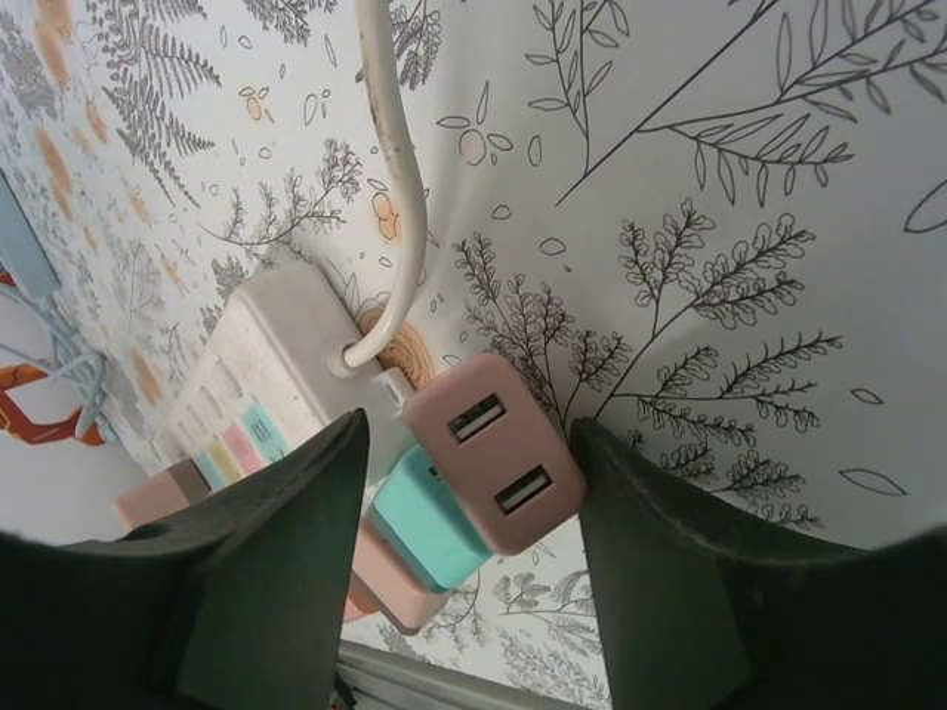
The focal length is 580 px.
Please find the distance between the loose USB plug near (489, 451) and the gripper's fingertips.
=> 2.0 cm
